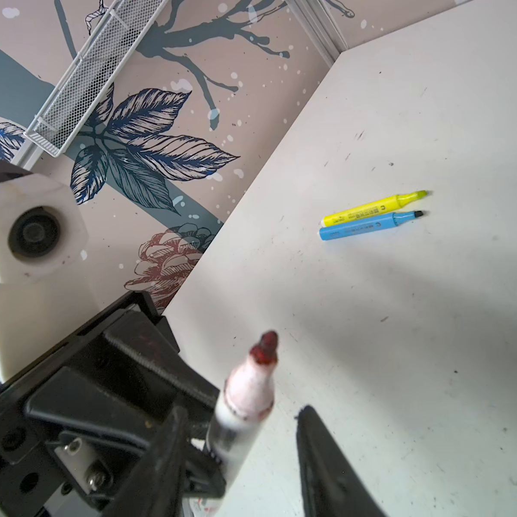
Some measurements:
How far apart are the jaw tips and the blue pen @ <385, 221>? roughly 277 millimeters
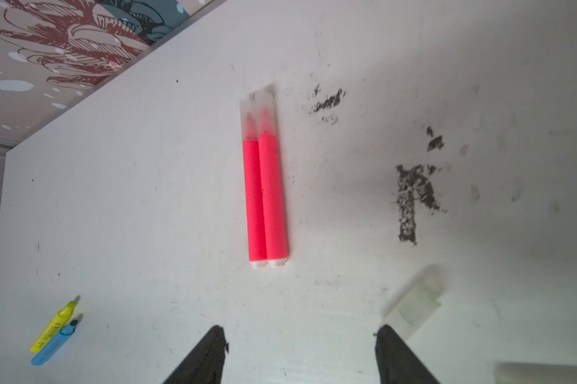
How far apart are the jaw tips and the blue pen @ <58, 340>? roughly 406 millimeters
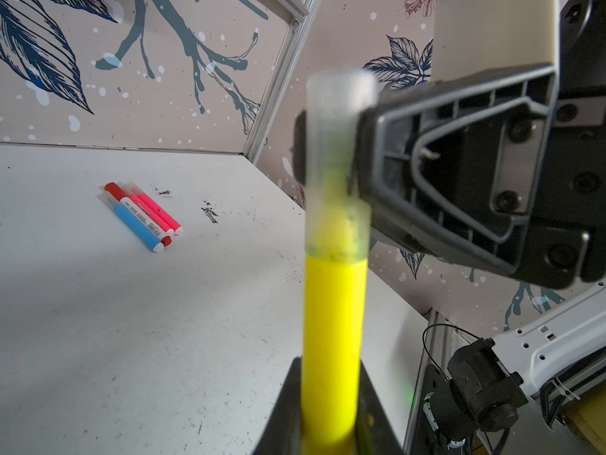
How far apart are the jaw tips and the blue pen @ <123, 212>? roughly 440 millimeters
